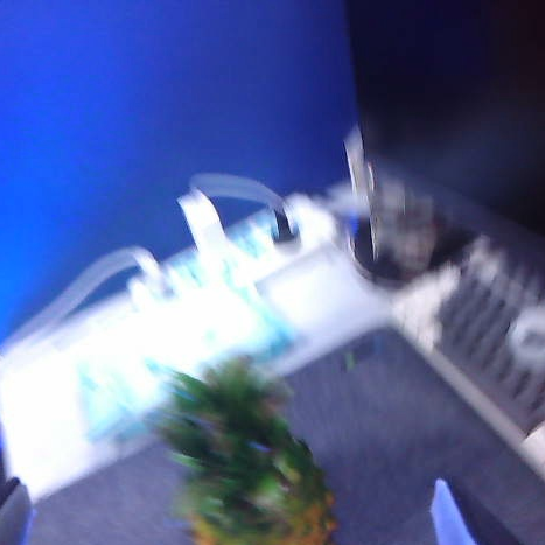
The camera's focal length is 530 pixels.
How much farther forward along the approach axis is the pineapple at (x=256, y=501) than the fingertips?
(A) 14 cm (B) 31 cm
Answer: A
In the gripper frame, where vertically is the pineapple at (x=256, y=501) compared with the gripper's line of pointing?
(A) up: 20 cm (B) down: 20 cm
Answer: B
